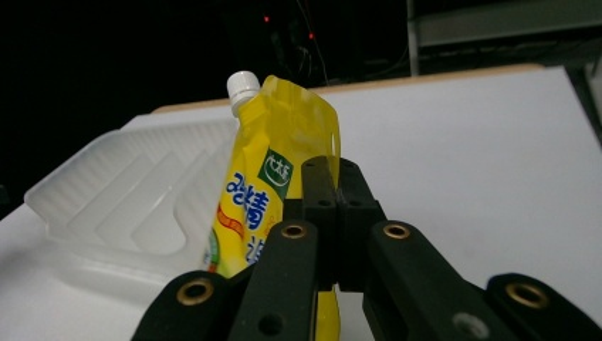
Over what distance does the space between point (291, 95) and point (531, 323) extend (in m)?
0.113

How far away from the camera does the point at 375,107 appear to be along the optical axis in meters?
0.432

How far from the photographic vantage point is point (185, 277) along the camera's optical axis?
0.201 feet

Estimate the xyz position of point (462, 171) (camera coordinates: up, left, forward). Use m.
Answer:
(-0.001, -0.155, 0.294)

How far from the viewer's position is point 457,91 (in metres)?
0.401

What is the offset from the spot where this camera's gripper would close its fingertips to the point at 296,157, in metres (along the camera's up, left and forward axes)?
(0.012, 0.011, 0.015)

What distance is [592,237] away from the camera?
0.212 metres

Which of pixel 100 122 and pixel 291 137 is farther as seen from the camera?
pixel 100 122

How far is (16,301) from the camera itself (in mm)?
339

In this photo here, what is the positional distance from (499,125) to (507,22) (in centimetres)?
142.4

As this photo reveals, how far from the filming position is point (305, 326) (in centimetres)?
4.8

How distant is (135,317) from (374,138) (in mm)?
310

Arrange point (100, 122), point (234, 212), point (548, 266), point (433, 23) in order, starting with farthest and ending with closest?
point (433, 23) > point (100, 122) > point (548, 266) > point (234, 212)

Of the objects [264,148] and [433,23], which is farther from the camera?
[433,23]

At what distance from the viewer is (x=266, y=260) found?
0.207 ft

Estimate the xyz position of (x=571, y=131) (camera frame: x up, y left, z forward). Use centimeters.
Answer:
(3.7, -25.8, 29.1)

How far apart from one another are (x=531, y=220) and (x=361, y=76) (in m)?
1.616

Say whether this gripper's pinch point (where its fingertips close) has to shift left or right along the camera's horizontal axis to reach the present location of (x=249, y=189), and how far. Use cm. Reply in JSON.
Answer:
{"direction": "left", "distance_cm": 2.9}

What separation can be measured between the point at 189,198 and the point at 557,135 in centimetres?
34.2

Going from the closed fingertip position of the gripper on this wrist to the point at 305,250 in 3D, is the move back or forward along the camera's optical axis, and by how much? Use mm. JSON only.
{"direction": "back", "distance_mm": 46}

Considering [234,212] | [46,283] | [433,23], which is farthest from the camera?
[433,23]

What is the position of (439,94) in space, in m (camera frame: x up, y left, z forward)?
(0.101, -0.185, 0.409)

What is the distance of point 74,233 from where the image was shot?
0.333 metres

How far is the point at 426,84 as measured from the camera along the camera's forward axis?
43.9cm

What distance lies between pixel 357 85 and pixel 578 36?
159.9cm

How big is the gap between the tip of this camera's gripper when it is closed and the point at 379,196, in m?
0.201

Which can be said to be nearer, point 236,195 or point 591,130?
point 236,195
